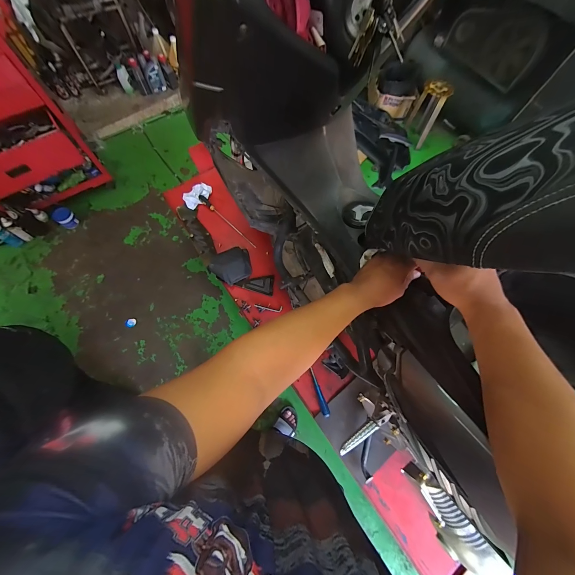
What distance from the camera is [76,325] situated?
1.468m

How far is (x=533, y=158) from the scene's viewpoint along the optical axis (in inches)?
7.30

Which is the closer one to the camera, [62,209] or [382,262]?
[382,262]

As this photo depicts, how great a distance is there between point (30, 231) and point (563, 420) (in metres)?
2.389

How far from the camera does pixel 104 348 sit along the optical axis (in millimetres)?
1422

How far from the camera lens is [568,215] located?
0.496ft

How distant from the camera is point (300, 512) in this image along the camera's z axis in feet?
0.873

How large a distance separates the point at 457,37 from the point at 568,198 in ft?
7.997

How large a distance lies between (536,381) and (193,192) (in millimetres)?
1354

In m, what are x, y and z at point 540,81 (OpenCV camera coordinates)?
(1.446, -1.176, 1.452)

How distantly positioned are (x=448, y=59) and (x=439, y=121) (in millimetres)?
402

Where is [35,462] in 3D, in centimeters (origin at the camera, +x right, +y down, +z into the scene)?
(-16.3, 11.3, 16.4)

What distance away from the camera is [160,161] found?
1.898m

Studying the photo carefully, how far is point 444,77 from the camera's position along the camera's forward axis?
193.0 centimetres

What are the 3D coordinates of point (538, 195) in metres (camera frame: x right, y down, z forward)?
(0.165, -0.060, 0.167)

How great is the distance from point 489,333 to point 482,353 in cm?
2.6

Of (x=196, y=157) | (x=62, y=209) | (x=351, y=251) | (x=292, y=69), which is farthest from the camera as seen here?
(x=62, y=209)

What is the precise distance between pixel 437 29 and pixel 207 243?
7.374 feet

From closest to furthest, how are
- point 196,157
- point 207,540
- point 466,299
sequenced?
point 207,540
point 466,299
point 196,157

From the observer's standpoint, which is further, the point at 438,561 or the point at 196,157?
the point at 196,157

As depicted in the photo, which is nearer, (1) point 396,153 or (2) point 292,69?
(2) point 292,69

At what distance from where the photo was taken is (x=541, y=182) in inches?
6.69

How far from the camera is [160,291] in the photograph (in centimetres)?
157.7
